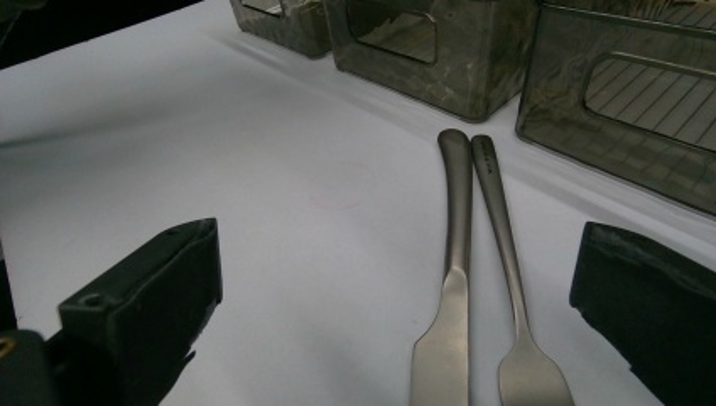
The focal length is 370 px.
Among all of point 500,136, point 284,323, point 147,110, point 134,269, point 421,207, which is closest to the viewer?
point 134,269

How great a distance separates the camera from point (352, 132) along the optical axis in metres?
0.25

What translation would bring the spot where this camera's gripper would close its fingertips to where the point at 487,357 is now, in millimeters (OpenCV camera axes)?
(40, 52, 25)

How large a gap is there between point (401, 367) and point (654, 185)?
150mm

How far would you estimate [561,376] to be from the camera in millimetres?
128

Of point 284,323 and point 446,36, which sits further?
point 446,36

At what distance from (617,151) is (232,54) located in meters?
0.34

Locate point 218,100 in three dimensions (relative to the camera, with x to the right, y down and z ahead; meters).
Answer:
(-0.117, -0.086, 0.310)

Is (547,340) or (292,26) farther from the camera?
(292,26)

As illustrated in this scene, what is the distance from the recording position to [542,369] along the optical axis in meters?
0.13

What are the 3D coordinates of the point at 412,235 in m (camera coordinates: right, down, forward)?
(0.027, 0.016, 0.182)

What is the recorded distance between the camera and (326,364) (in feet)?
0.47

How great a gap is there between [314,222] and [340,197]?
0.86 inches

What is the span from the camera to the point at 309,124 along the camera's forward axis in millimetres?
264

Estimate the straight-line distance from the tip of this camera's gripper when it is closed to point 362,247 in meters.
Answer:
0.07

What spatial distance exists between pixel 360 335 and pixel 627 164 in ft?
0.51

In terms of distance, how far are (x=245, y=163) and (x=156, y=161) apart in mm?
72

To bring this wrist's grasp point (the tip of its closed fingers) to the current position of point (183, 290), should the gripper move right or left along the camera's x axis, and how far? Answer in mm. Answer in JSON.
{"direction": "left", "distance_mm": 41}

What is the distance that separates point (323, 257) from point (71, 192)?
0.643 ft

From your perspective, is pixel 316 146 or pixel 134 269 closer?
pixel 134 269

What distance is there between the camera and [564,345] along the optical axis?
5.34 inches

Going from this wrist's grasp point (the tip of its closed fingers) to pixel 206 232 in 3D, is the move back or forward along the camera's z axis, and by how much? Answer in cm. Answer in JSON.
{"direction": "back", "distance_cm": 3.8}

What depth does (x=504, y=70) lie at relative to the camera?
0.22m

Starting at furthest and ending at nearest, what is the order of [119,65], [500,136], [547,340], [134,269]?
1. [119,65]
2. [500,136]
3. [547,340]
4. [134,269]

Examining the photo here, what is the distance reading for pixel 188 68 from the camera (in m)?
0.37

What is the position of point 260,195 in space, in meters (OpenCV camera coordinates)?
(-0.058, -0.004, 0.219)

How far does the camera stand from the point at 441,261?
0.17 m
